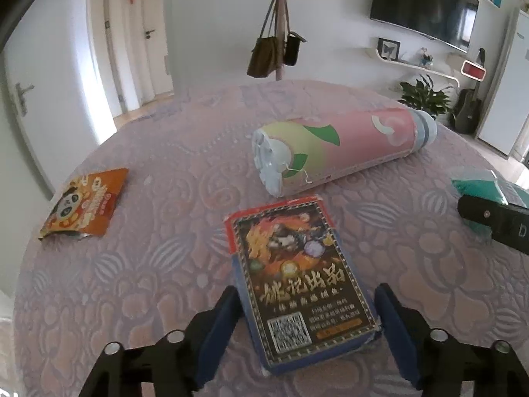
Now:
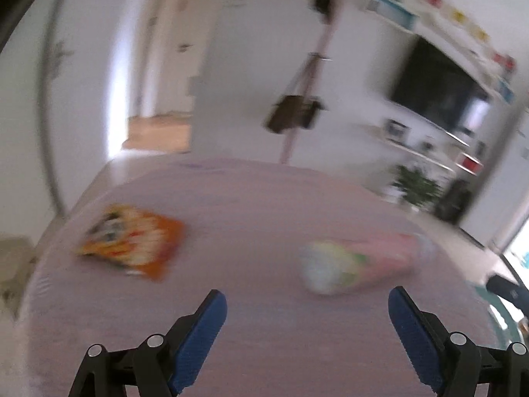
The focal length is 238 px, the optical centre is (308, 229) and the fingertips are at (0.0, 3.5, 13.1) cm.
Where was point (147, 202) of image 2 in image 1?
[99, 165]
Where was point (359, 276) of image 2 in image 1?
[326, 159]
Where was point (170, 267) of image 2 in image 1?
[113, 218]
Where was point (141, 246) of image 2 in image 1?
[88, 208]
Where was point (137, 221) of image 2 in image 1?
[88, 187]
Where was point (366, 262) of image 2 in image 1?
[330, 138]
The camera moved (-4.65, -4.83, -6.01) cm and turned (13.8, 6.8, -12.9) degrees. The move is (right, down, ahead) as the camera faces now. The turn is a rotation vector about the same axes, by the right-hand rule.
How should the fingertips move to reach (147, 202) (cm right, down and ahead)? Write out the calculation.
Match in image 1: (99, 165)
Lens distortion: too large to triangulate
Depth ≈ 23.4 cm
Right of the camera ≈ -19.2 cm
Down from the camera ≈ -3.2 cm
From the fingertips = (right, down, depth) - fingertips = (-19.2, -3.2, 23.4) - (0.0, 3.5, 13.1) = (-19.2, -6.7, 10.3) cm
Between the fingers? no
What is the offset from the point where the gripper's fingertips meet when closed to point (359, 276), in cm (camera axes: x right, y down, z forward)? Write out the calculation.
Match in image 1: (326, 159)
Lens distortion: small
Corrected for the turn = (326, 159) rotated by (-13.8, -6.8, 12.9) degrees = (306, 220)
Shift in y = 220 - 276 = -56 px
Pixels from centre = 220 - 229 = -9 px
Depth = (focal length * move down - pixels from centre * move ahead) / shift = (238 * (-4.83) - (-9) * (-6.01)) / (-56) = (-1149.54 - 54.09) / (-56) = -1203.63 / (-56) = 21.5 cm
Right of the camera ≈ 4.7 cm
Down from the camera ≈ 4.4 cm
From the fingertips = (right, down, depth) - fingertips = (4.7, 4.4, 21.5) - (0.0, 3.5, 13.1) = (4.7, 0.9, 8.4) cm
Between the fingers? no
